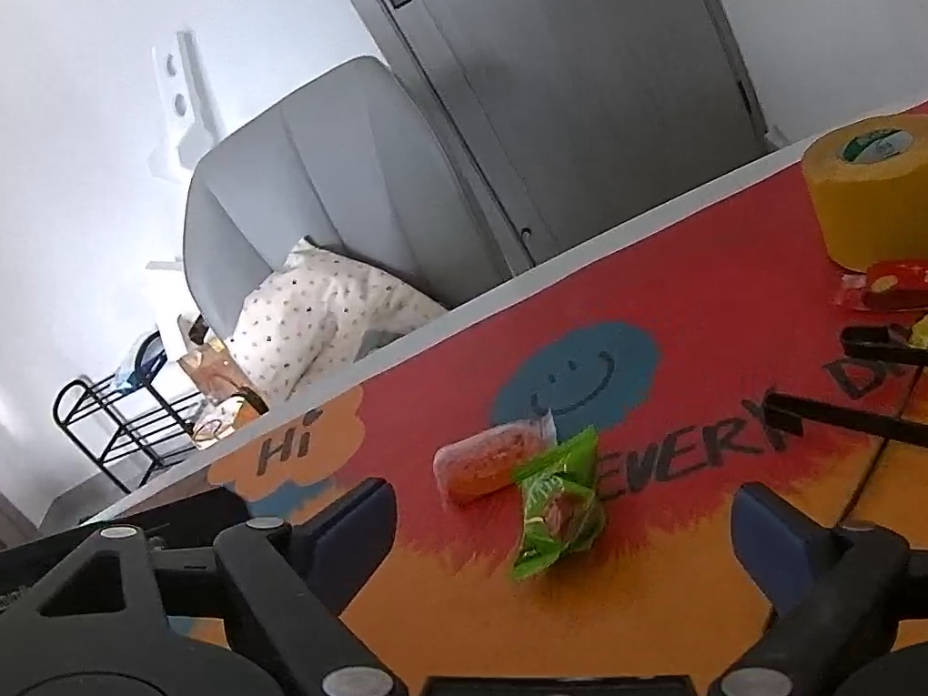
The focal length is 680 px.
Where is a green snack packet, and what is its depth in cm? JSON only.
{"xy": [557, 483], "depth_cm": 26.4}
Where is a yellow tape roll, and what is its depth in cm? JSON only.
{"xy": [881, 179], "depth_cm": 27.9}
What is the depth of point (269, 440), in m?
0.468
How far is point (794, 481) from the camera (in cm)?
24.5
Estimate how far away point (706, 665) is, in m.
0.203
